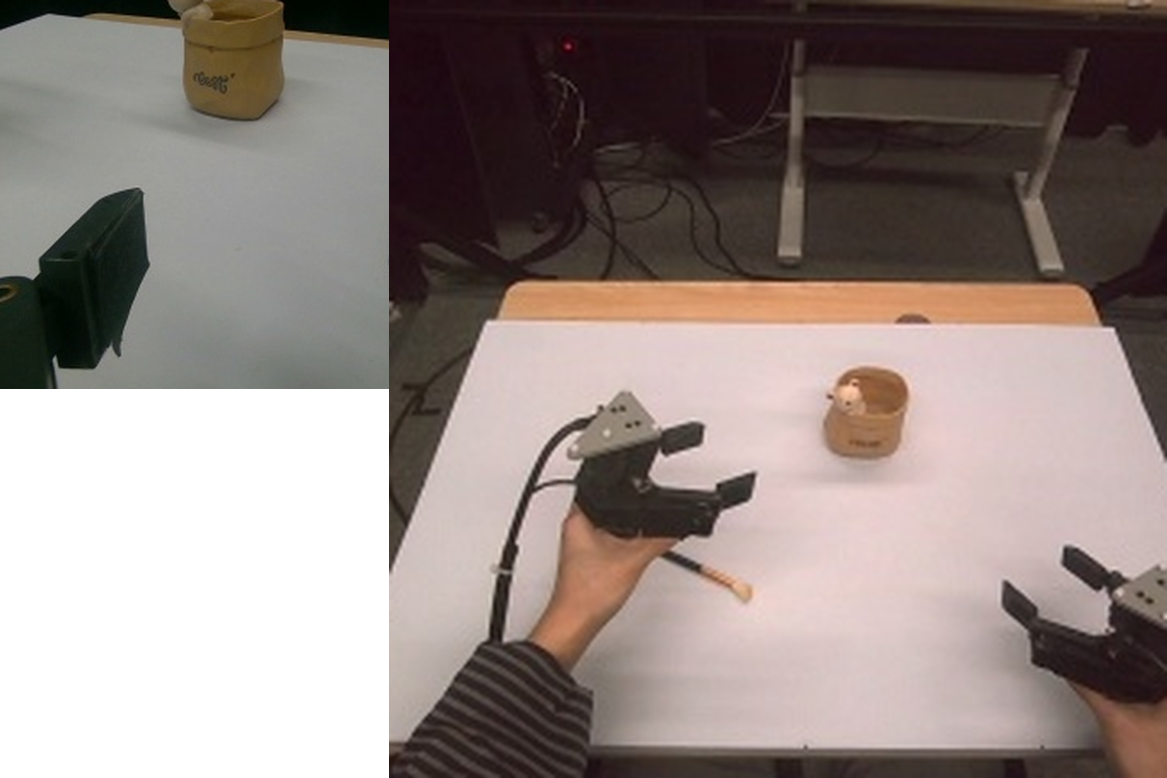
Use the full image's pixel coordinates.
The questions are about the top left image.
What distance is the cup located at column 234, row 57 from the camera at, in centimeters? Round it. Depth: 27 cm.
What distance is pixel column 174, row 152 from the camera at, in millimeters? Approximately 277 mm.
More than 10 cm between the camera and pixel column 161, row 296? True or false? True
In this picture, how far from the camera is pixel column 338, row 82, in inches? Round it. I'd estimate 13 in.
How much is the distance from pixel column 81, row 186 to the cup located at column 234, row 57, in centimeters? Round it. The distance is about 14 cm.
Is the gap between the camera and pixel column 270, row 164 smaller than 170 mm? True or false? False
